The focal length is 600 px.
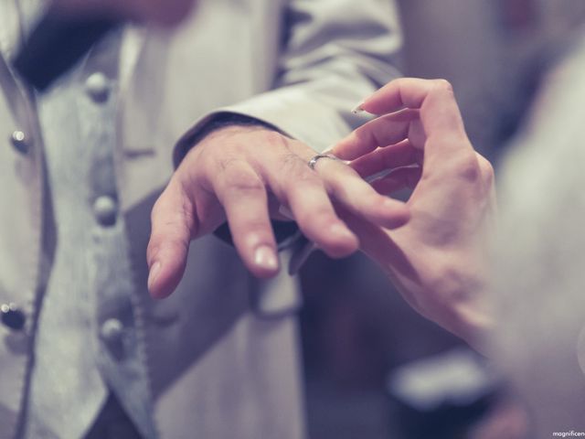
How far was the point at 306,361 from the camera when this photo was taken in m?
1.85

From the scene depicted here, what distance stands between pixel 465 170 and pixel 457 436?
1195mm

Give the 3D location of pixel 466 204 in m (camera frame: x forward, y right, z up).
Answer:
(0.35, 0.10, 0.01)

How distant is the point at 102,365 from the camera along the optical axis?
21.1 inches

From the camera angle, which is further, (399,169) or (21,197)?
(21,197)

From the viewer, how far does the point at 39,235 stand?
53 centimetres

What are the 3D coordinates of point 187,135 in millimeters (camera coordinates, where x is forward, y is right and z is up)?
(448, -78, 62)

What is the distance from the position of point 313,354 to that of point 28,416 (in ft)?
4.52

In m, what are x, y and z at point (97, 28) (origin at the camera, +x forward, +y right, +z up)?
(0.41, -0.13, 0.13)

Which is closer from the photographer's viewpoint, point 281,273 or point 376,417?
point 281,273

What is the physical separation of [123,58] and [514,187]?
39 cm

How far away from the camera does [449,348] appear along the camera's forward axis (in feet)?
5.69

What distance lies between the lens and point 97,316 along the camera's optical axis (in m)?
0.53

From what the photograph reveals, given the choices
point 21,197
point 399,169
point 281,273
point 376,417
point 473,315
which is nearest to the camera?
point 473,315

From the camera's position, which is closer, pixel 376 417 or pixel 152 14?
pixel 152 14

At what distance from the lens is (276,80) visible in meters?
0.62

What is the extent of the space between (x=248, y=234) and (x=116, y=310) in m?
0.27

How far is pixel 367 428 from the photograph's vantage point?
64.6 inches

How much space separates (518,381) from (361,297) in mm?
1586

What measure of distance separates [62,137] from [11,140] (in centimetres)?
4

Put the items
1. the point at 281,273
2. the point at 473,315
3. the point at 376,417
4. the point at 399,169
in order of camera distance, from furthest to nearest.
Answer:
the point at 376,417 > the point at 281,273 > the point at 399,169 > the point at 473,315

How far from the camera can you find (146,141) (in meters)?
0.54

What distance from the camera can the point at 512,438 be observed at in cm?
67
